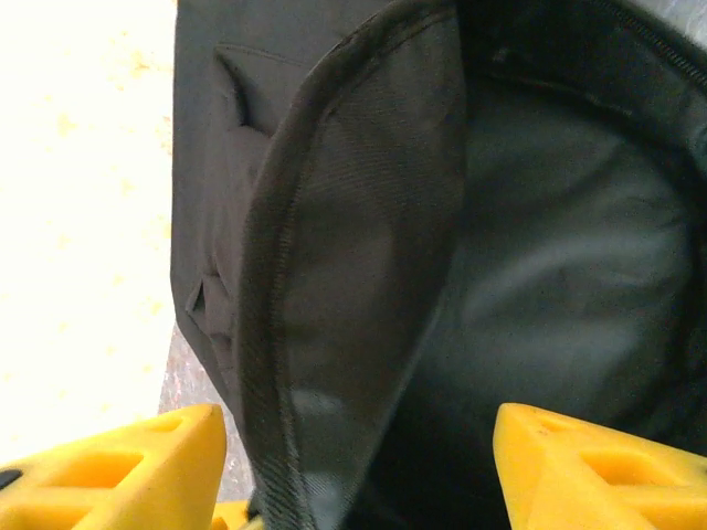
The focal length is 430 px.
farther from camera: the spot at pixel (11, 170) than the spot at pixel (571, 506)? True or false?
true

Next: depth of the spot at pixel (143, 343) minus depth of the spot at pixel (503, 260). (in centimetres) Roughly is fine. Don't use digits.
forty-four centimetres

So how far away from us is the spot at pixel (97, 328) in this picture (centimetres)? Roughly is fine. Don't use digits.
sixty-one centimetres

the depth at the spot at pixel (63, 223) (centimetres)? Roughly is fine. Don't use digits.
forty-eight centimetres

